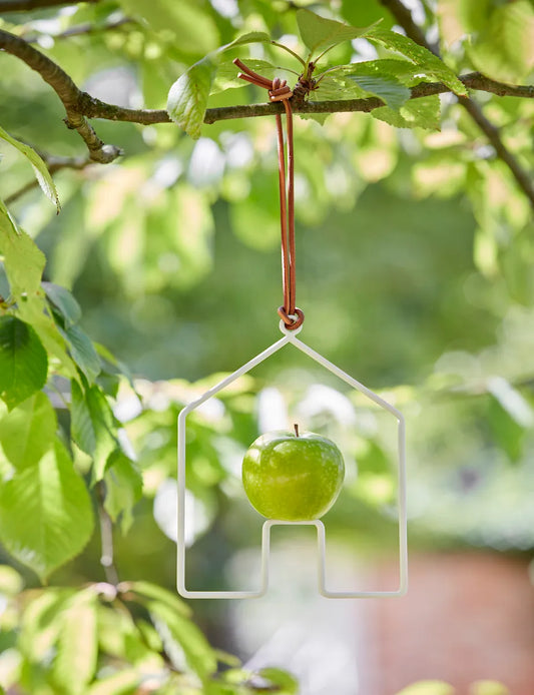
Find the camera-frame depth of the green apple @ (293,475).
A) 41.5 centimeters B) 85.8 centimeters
B) 85.8 centimeters
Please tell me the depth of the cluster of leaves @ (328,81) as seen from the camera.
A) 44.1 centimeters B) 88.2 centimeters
B) 88.2 centimeters
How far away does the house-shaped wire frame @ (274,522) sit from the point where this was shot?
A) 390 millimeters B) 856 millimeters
B) 856 millimeters
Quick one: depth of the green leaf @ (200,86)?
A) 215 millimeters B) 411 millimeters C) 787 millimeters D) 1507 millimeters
C) 787 millimeters
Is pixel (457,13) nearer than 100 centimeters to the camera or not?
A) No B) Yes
B) Yes
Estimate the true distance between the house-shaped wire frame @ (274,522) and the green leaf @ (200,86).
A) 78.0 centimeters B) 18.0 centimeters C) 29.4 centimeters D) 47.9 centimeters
C) 29.4 centimeters
